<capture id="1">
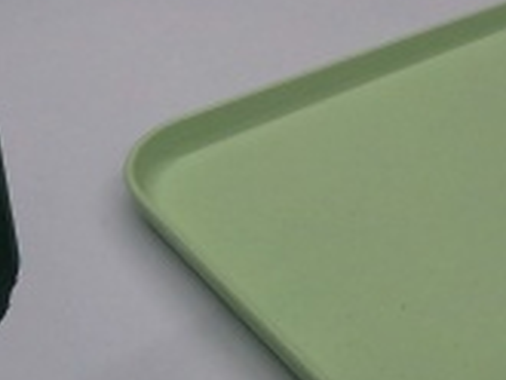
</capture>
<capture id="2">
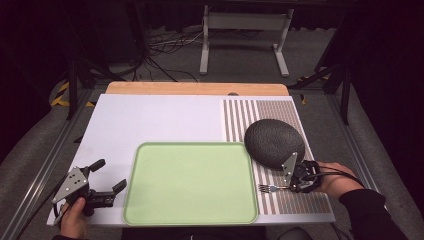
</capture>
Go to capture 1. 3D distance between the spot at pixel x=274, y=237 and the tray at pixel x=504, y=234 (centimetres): 7.8
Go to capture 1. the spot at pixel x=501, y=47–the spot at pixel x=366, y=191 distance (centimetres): 14.5
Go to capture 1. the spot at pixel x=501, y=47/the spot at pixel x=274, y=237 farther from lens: spot at pixel x=501, y=47
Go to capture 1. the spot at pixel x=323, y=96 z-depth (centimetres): 28.9
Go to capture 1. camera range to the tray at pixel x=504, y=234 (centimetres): 22.1
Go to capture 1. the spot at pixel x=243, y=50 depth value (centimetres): 34.5
